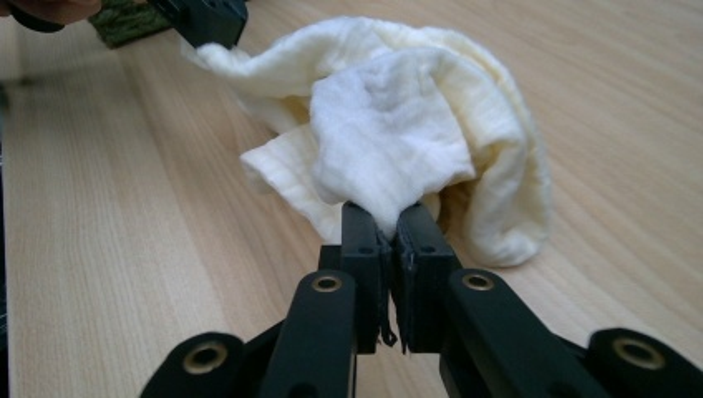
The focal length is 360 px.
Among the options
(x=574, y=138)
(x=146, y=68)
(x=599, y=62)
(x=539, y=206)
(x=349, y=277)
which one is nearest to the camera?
(x=349, y=277)

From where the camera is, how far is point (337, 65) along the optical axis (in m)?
0.119

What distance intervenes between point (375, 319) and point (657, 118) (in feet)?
0.732

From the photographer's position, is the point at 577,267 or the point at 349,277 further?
the point at 577,267

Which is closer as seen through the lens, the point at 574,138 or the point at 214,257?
the point at 214,257

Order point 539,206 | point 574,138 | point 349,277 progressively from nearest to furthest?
point 349,277, point 539,206, point 574,138

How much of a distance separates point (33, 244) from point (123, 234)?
45 millimetres

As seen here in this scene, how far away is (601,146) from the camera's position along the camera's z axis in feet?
0.629

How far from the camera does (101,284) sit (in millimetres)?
162

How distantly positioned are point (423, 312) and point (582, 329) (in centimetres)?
10.4

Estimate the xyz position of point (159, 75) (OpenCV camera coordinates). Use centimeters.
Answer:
(-13.6, -8.8, 25.6)

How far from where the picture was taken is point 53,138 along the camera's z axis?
0.224m

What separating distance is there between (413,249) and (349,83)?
55mm

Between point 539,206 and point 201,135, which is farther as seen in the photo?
point 201,135

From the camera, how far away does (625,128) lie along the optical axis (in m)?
0.198

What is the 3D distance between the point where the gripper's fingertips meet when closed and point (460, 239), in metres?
0.062

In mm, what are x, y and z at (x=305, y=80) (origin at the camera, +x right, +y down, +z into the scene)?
(-18, -48, 146)

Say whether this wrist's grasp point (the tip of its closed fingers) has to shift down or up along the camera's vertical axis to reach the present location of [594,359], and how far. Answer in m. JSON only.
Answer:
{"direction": "down", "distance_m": 0.017}

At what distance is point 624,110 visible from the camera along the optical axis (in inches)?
8.13

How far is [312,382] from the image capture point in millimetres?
46

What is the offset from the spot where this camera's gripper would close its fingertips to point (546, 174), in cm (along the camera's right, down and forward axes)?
(6.3, -1.5, 2.0)

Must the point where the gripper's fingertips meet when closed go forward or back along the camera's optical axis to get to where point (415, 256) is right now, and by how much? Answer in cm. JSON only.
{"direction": "back", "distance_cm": 4.0}

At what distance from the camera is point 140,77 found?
257mm

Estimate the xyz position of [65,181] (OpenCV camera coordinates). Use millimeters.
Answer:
(-161, -10, 201)

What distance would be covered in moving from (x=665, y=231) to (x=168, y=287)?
0.224m

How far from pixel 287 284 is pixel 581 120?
0.606 ft

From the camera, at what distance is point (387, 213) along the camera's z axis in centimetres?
8.8
